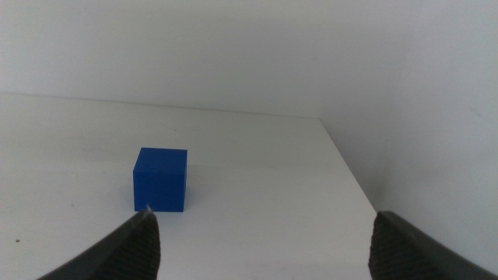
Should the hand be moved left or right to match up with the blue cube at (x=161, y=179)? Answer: Left.
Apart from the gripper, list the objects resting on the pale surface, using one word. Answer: Block
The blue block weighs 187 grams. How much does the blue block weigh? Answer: 187 grams
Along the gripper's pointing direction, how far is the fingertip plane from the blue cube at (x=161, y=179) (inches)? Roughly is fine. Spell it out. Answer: Nine inches.
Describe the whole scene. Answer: A blue block sits on a pale, flat surface with plain grey walls behind it and to the right. Two dark, blurry gripper fingers reach in from the bottom of the photo. Nothing else is on the surface.
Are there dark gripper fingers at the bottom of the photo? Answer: Yes, there are.
